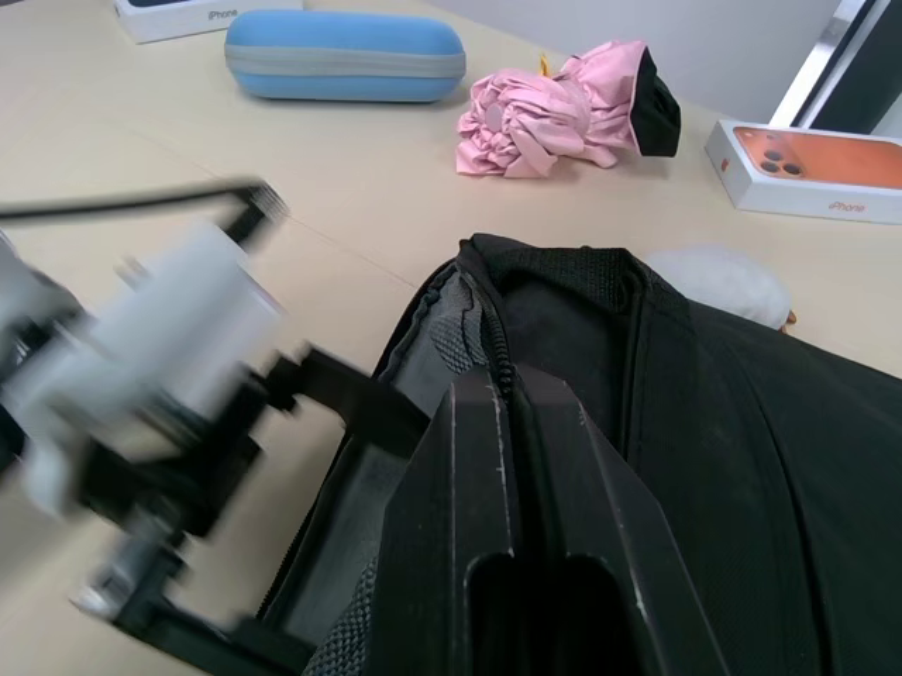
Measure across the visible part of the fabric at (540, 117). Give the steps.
Real size ≈ 15.6 cm
Edge pixels: (460, 132), (668, 94)
Size in the image = √((668 - 460)² + (132 - 94)²) = 211 px
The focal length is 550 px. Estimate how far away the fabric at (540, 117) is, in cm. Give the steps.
Distance = focal length × real size / size in the image = 550 × 15.6 / 211 = 40.7 cm
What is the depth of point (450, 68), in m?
0.448
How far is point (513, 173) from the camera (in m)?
0.409
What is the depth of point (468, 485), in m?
0.062
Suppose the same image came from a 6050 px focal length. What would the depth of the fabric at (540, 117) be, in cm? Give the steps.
Distance = focal length × real size / size in the image = 6050 × 15.6 / 211 = 447.3 cm
